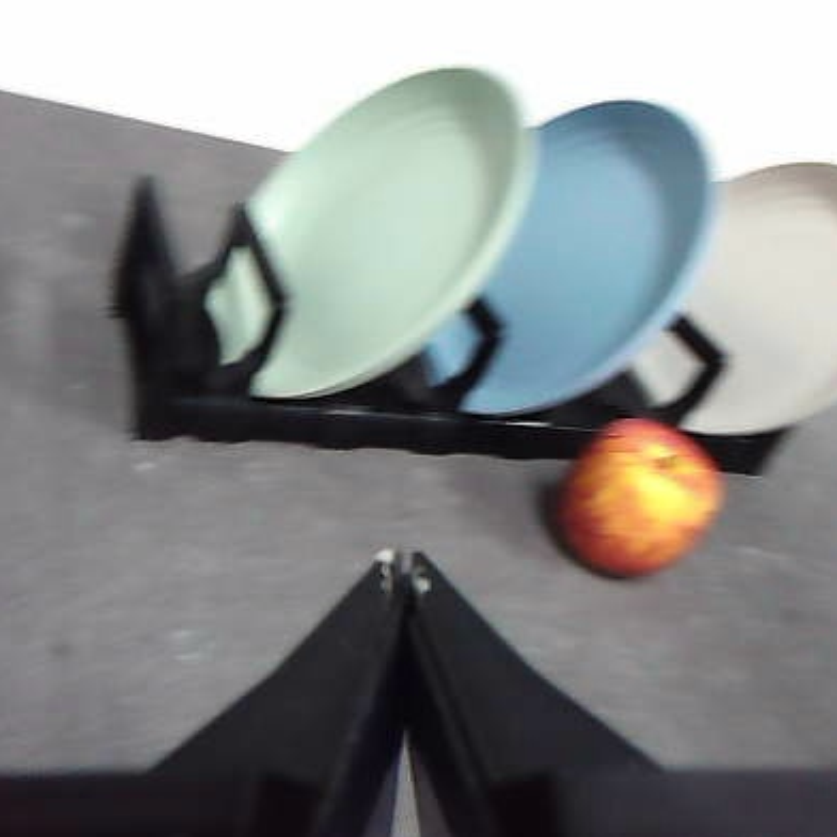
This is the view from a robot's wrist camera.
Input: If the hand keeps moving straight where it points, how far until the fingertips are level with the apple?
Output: 28.7cm
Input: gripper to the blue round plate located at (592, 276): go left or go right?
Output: Right
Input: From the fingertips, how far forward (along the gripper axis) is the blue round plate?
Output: 39.1cm
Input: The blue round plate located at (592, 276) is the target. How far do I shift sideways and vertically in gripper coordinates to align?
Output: Right 10.2cm, then down 5.3cm
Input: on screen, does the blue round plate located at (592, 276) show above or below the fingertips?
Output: Above
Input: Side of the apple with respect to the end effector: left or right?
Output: Right
